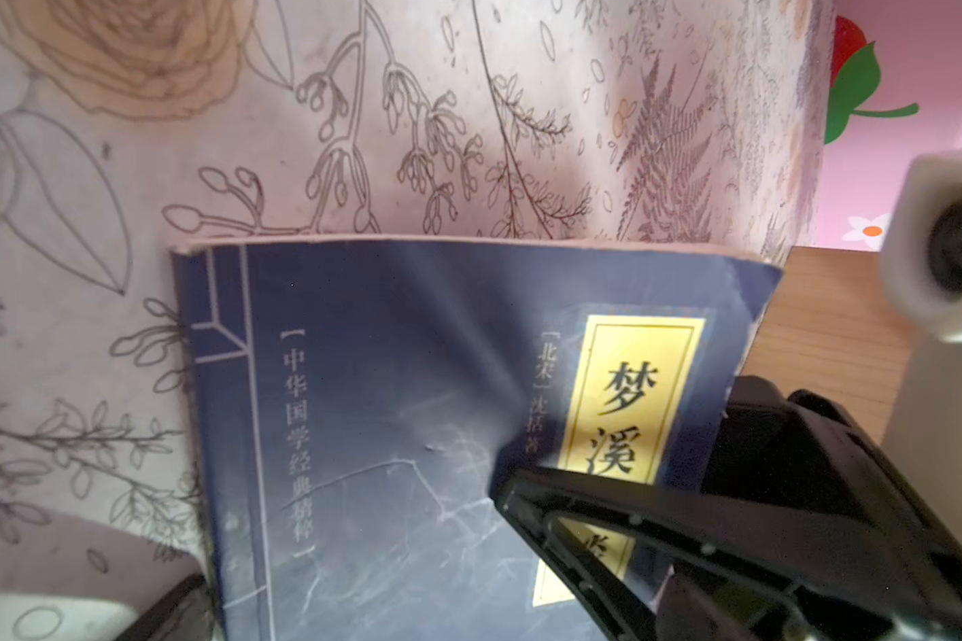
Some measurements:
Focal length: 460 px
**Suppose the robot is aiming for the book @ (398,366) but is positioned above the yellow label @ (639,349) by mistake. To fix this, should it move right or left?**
left

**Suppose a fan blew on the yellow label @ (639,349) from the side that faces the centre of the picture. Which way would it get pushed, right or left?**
right

